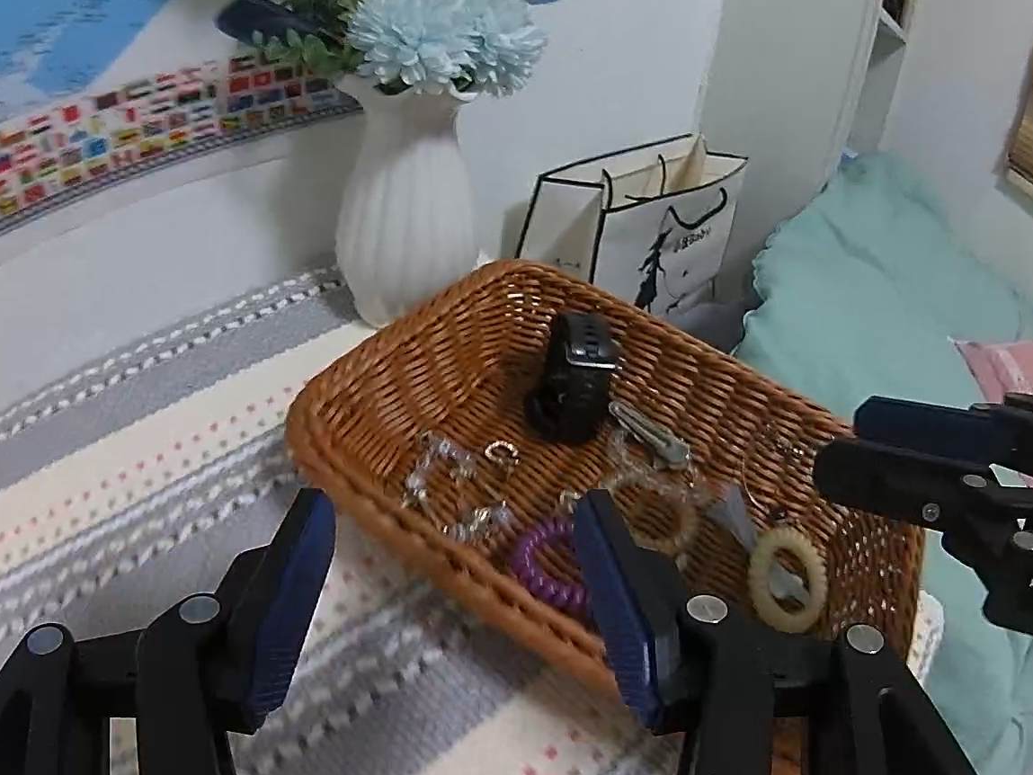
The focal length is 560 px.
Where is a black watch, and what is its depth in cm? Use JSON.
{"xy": [568, 404], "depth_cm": 26.5}
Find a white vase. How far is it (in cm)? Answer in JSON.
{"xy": [408, 212], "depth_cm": 30.9}
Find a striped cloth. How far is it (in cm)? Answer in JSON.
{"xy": [423, 764], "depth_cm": 18.1}
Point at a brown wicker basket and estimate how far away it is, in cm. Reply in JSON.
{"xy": [453, 367], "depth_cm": 30.9}
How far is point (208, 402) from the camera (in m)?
0.32
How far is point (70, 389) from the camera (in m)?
0.29
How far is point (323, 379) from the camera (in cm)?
24.8
